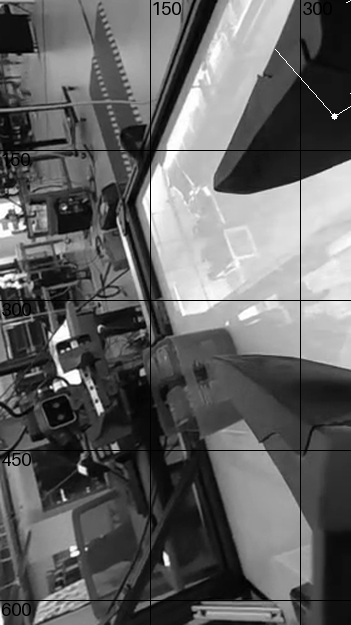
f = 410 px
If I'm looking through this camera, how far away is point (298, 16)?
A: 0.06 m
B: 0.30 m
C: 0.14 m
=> A: 0.06 m
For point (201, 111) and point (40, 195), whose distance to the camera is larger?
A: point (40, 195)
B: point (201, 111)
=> A: point (40, 195)
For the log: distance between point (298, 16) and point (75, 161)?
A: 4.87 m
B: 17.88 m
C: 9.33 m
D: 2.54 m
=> A: 4.87 m
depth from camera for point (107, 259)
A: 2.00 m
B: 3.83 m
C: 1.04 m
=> B: 3.83 m
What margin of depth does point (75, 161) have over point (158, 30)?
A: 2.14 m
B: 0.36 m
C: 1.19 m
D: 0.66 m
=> A: 2.14 m
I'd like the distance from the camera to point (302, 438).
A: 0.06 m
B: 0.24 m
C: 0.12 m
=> A: 0.06 m
